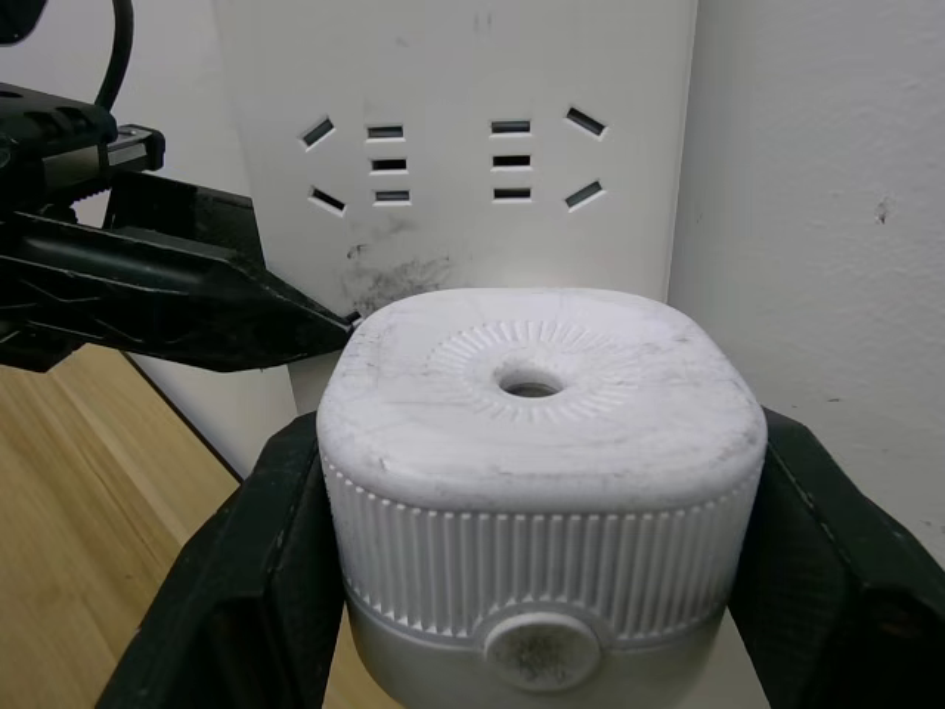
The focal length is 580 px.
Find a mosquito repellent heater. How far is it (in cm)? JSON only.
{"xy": [538, 471], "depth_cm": 6.0}
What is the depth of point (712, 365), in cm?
7.9
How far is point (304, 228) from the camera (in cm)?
11.7
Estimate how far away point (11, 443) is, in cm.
41.4
